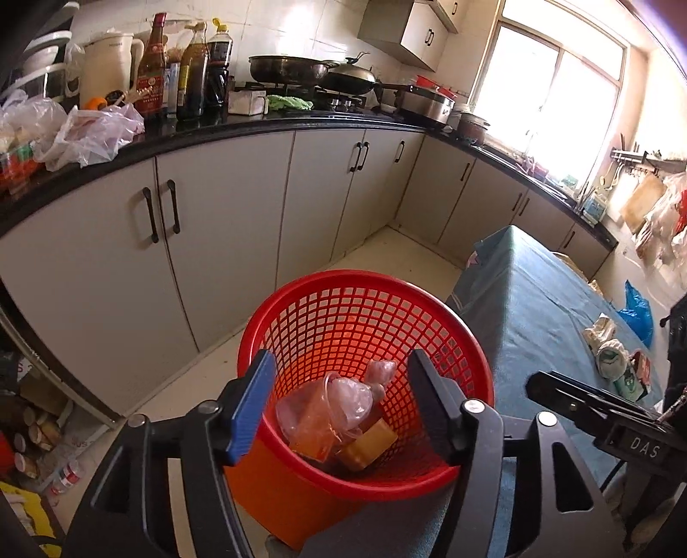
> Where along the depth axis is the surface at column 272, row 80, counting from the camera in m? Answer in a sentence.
Looking through the camera, the surface at column 272, row 80 is about 0.682 metres away.
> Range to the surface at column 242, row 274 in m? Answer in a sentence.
Relative to the camera, the surface at column 242, row 274 sits at a depth of 0.806 metres.
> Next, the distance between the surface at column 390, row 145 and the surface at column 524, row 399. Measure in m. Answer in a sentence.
The distance from the surface at column 390, row 145 to the surface at column 524, row 399 is 1.221 metres.
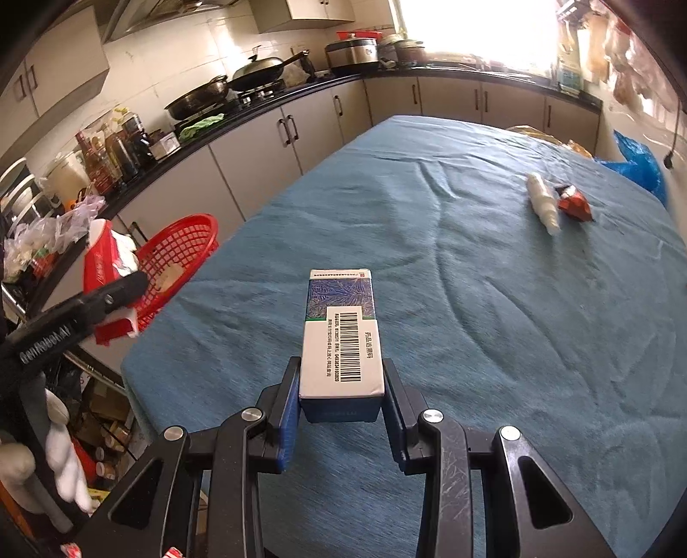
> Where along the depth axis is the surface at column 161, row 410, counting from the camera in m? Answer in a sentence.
Looking through the camera, the surface at column 161, row 410 is about 0.164 metres away.
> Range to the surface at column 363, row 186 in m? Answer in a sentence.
Relative to the camera, the surface at column 363, row 186 sits at a depth of 0.303 metres.
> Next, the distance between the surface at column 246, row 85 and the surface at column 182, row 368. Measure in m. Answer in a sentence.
The distance from the surface at column 246, row 85 to the surface at column 182, row 368 is 1.400 metres.
